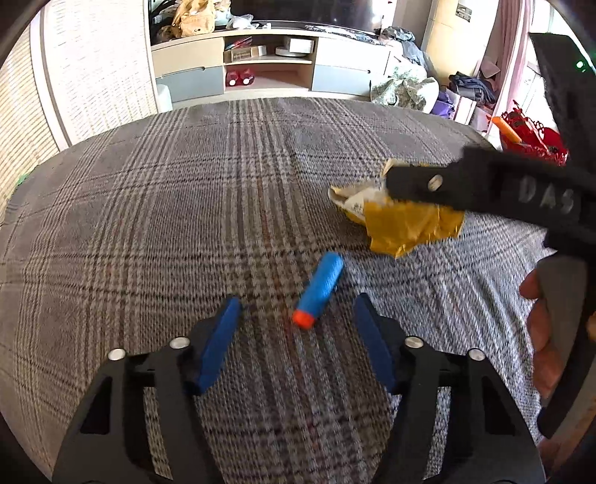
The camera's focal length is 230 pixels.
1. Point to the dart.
320,290
